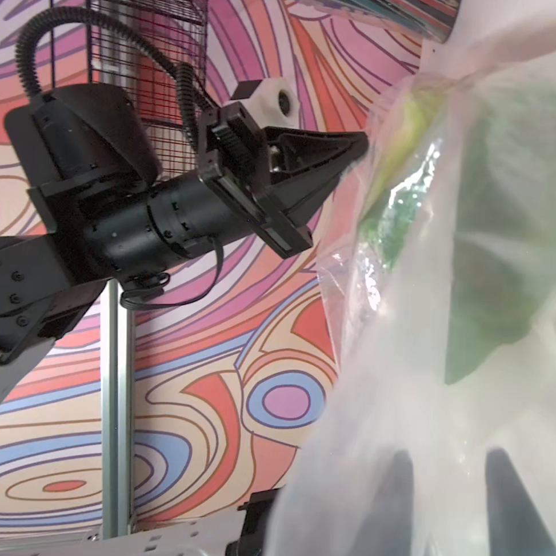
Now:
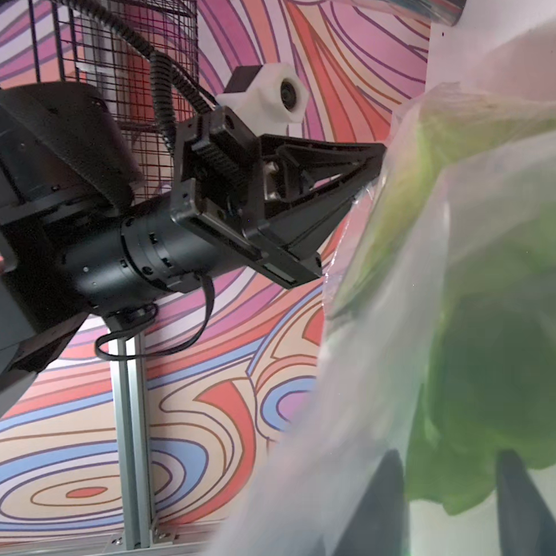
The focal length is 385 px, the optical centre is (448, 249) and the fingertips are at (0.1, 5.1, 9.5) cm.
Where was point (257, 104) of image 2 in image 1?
[259, 107]
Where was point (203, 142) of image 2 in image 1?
[221, 125]
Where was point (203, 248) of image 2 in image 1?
[218, 213]
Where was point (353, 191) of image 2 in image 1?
[340, 167]
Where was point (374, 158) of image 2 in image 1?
[357, 142]
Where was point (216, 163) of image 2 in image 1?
[230, 144]
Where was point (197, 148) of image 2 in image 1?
[216, 131]
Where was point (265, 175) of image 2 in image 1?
[269, 155]
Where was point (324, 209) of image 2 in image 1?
[317, 180]
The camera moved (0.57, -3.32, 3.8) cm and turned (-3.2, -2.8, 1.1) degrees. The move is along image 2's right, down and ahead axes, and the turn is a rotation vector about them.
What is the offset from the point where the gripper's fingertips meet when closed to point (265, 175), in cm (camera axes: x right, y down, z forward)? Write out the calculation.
Same point in image 1: (269, 155)
Lens distortion: small
Without the rotation = (269, 155) rotated by (3.2, 2.8, -1.1) degrees = (287, 137)
Shift in y = 137 - 175 = -38 px
Pixels from centre = 137 - 249 = -112 px
Depth = (focal length · move down - pixels from centre · move ahead) / shift = (385 · (-3.32) - (-112) · 3.8) / (-38) = (-1278.2 - (-425.6)) / (-38) = -852.6 / (-38) = 22.4 cm
Right of the camera ≈ -10.7 cm
Down from the camera ≈ -4.0 cm
From the fingertips = (right, down, depth) - fingertips = (-10.7, -4.0, 22.4) - (0.1, 5.1, 9.5) = (-10.8, -9.1, 12.9) cm
Between the fingers? no
